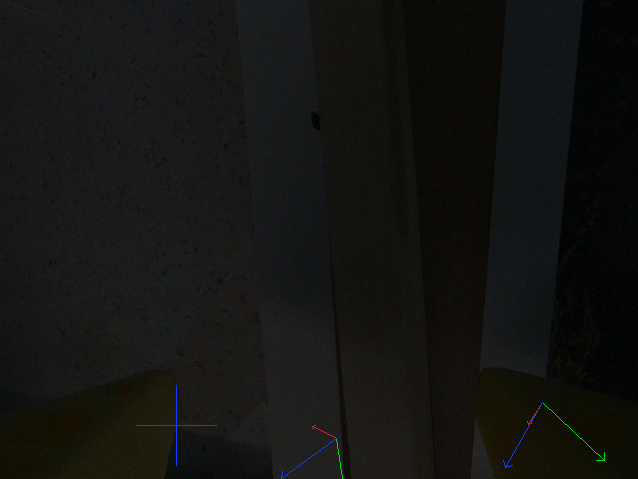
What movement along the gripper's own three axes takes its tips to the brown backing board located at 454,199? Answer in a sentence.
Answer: It needs 36 mm right, 35 mm up and 34 mm forward.
